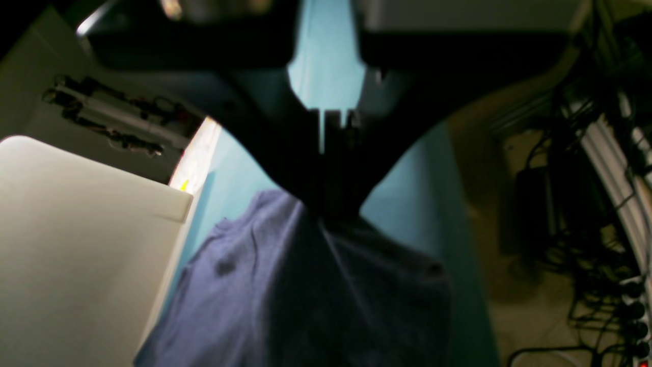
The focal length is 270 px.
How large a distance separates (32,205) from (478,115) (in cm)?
131.5

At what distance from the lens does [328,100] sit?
0.344m

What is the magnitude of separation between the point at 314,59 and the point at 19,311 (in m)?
0.734

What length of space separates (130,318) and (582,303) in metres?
1.030

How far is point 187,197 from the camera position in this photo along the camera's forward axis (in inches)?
32.89

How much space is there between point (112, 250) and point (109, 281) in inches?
2.82

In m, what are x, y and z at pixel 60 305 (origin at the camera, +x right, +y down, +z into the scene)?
(-0.550, 0.253, 0.561)

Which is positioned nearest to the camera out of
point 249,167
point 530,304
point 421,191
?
point 421,191

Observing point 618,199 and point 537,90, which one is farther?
point 537,90

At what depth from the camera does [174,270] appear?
0.661 m

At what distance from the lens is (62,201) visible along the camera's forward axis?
63.2cm

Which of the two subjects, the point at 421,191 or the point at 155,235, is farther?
the point at 155,235

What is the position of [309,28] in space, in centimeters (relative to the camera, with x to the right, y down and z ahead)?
(-3.3, -29.7, 52.9)

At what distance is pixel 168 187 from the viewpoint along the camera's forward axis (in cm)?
81.2

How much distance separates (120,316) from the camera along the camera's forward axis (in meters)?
0.626

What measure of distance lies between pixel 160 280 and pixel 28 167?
0.387m

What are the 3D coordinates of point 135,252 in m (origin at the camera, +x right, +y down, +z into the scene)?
(-0.479, 0.173, 0.695)

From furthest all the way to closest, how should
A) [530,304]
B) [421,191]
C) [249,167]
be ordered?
[530,304], [249,167], [421,191]

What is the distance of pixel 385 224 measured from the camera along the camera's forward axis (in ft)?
0.641

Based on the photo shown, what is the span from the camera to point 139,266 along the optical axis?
69.1cm

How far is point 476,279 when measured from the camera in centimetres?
15.3

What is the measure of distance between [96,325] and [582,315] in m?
1.067
